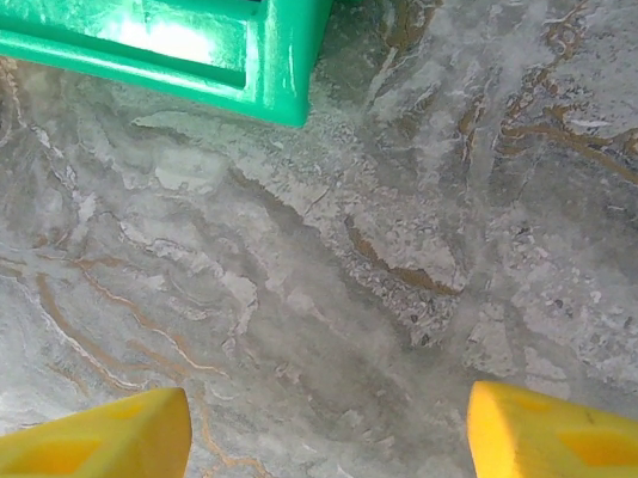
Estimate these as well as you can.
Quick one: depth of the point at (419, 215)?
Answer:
~14.0 centimeters.
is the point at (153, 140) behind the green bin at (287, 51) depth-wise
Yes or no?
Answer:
Yes.
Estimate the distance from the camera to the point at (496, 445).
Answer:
~8.0 centimeters.
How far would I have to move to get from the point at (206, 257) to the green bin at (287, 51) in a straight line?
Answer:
~7.0 centimeters.
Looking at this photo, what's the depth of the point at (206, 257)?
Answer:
~14.8 centimeters.
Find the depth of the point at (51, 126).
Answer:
~16.3 centimeters.
